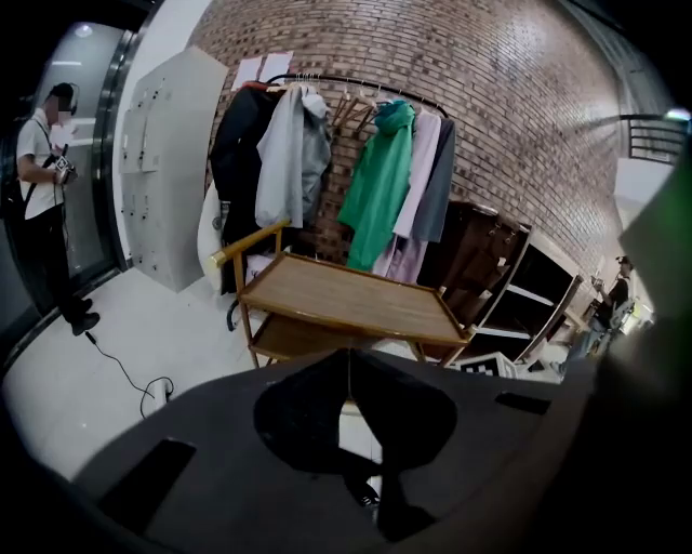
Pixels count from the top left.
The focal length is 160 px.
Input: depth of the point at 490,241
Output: Approximately 0.556 m.
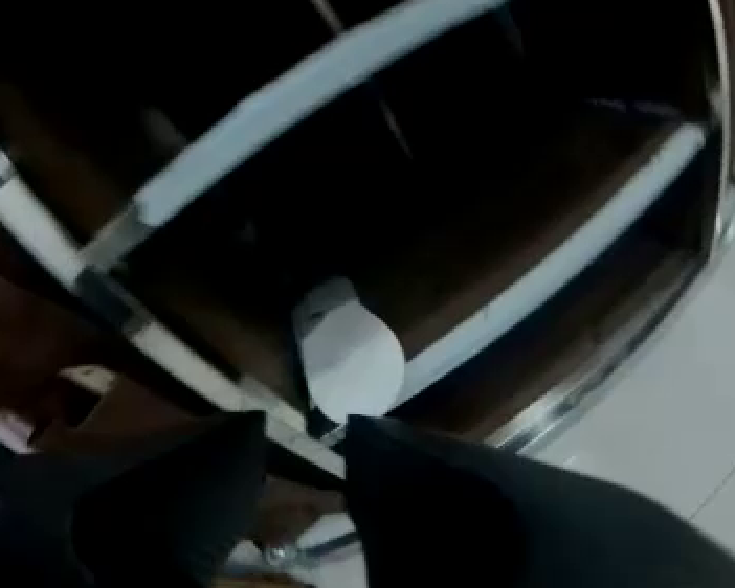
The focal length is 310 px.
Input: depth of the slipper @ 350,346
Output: Approximately 0.368 m.
